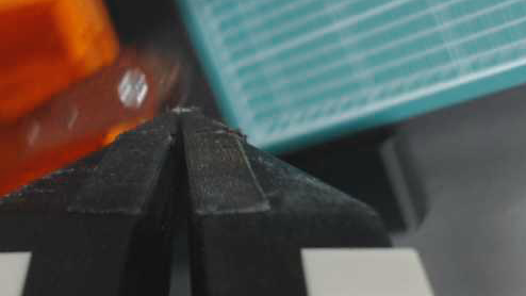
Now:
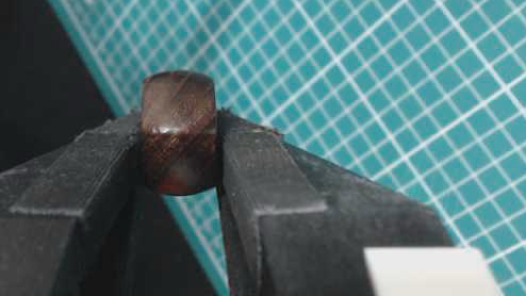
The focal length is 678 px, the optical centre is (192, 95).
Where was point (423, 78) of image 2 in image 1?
out of view
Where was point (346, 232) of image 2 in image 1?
on the gripper
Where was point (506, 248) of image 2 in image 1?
out of view
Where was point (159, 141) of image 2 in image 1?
moved
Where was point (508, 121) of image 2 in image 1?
out of view
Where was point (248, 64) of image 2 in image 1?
out of view
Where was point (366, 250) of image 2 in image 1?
on the gripper
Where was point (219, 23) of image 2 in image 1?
out of view
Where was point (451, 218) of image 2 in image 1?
out of view
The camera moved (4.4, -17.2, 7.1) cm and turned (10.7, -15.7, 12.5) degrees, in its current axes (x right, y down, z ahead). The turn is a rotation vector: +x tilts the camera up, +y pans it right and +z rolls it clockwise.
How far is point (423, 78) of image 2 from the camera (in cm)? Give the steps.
In image 1: out of view, so can't triangulate
Estimated depth ≈ 27.0 cm
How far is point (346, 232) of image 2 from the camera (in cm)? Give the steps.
In image 1: it moves with the camera, so can't triangulate
Estimated depth ≈ 7.8 cm
